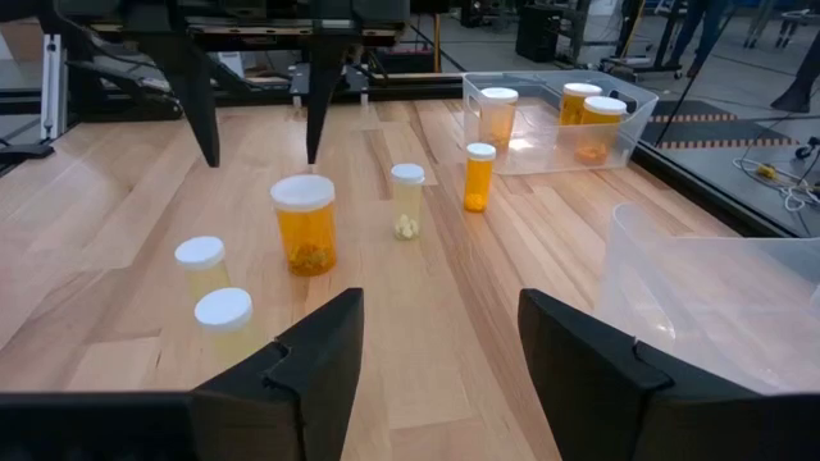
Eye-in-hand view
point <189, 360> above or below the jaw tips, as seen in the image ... below
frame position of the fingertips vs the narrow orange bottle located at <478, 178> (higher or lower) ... lower
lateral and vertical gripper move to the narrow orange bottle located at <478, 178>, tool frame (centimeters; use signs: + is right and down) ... [+5.5, +3.4]
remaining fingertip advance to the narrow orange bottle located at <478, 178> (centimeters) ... 28.8
